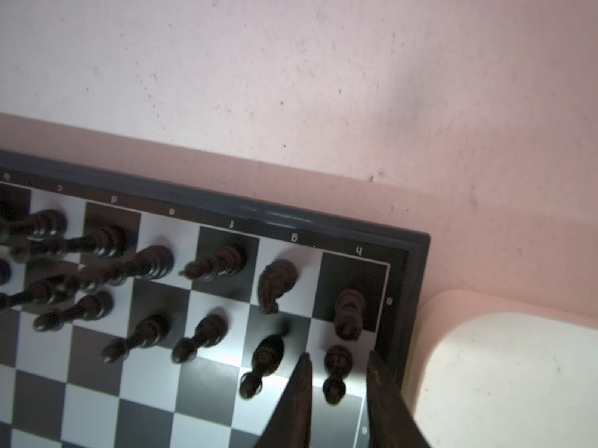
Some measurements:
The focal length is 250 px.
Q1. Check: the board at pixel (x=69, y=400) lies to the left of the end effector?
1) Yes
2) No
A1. 1)

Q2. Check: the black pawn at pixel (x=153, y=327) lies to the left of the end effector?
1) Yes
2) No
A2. 1)

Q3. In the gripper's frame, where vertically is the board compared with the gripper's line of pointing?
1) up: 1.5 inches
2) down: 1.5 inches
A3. 2)

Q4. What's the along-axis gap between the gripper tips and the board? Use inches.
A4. 0.4 inches

